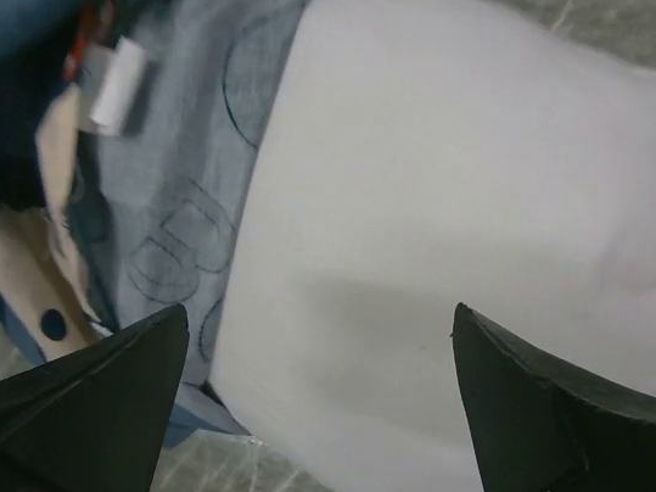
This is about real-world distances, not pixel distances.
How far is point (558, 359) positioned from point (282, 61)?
0.608 feet

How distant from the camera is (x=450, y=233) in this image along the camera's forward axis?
225 mm

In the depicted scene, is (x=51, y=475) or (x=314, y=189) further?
(x=314, y=189)

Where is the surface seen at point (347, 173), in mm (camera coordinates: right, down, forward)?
(9, -34, 229)

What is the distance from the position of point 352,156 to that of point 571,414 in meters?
0.172

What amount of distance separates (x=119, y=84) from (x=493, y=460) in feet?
0.695

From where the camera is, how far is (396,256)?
22.9 centimetres

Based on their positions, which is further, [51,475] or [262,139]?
[262,139]

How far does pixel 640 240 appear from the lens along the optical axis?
220 mm

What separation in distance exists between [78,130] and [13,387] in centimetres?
17.4

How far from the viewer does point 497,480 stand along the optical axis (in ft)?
0.350

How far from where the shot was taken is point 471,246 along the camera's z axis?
0.225 meters

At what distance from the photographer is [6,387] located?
85 mm

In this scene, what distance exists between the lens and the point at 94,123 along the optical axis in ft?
0.725

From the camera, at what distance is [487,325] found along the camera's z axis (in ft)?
0.399

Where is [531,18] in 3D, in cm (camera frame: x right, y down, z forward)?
(17.6, -19.6, 41.3)

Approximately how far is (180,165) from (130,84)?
42mm

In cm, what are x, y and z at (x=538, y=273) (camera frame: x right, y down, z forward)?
(9.9, 1.3, 22.2)

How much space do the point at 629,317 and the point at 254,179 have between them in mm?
192

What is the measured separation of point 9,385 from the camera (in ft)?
0.283
